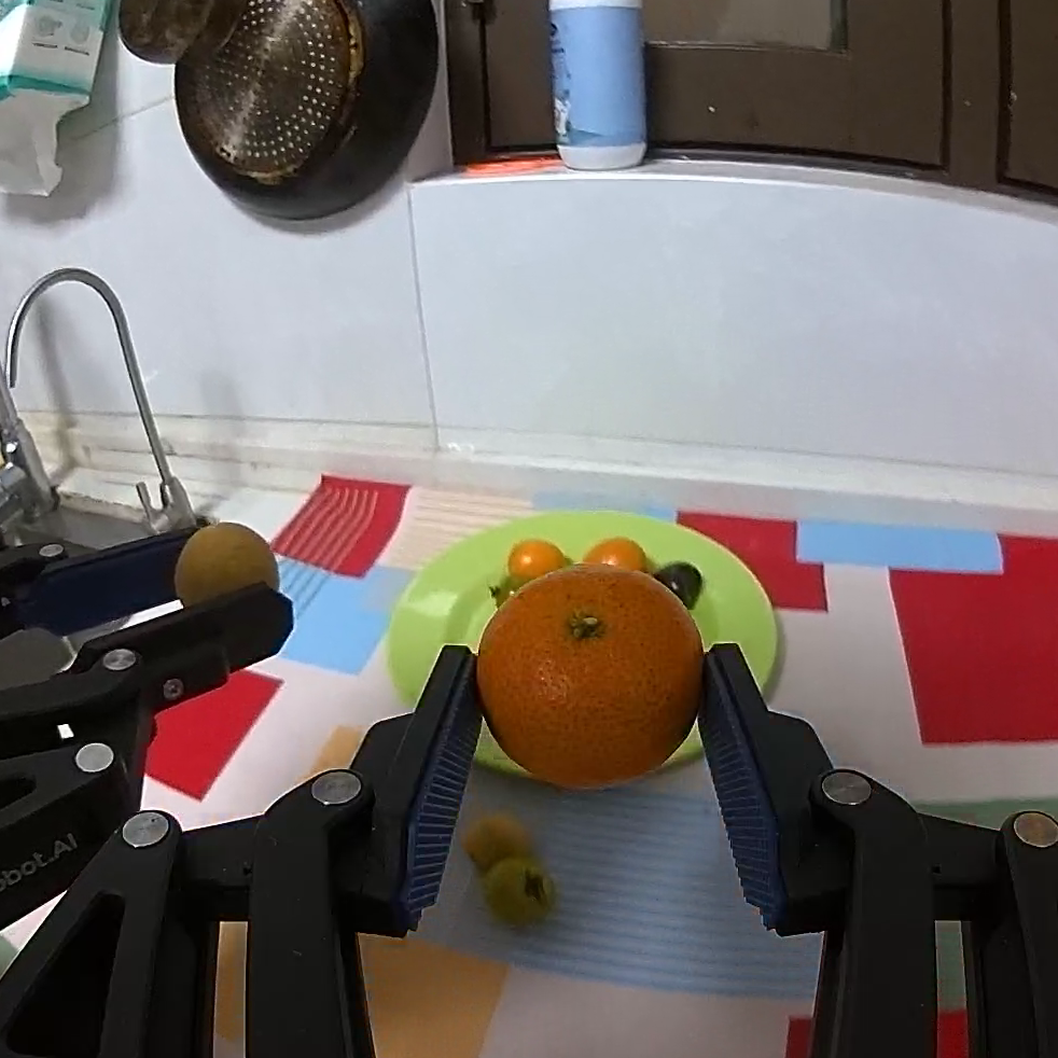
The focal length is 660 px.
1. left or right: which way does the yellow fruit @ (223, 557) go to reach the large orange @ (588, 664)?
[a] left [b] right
[b]
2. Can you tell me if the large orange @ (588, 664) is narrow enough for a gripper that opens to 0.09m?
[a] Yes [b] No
[a]
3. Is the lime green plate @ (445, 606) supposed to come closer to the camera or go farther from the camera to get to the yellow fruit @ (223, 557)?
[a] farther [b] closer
[b]
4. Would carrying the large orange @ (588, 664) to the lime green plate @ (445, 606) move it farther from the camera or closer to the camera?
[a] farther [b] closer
[a]
